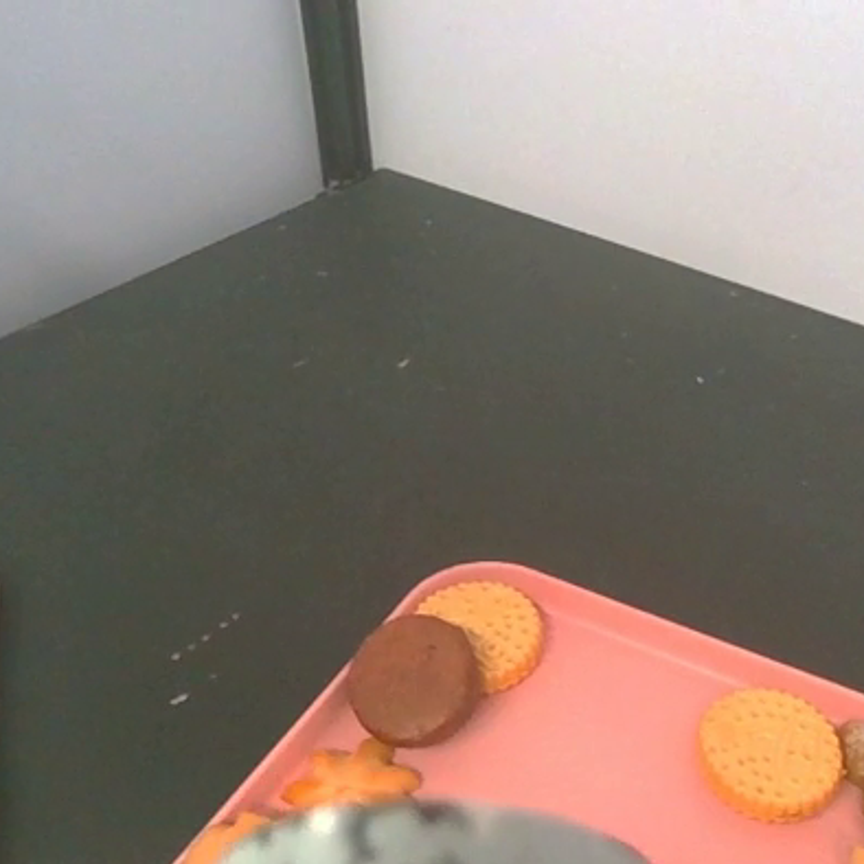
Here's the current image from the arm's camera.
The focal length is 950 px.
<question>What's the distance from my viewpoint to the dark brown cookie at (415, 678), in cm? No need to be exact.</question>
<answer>31 centimetres</answer>
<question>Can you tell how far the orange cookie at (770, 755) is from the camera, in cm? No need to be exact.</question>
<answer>30 centimetres</answer>
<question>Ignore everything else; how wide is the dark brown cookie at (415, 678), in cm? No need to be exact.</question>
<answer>4 centimetres</answer>
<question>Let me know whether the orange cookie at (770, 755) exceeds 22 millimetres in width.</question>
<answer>yes</answer>
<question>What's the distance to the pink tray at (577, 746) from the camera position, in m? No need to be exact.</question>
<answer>0.32 metres</answer>
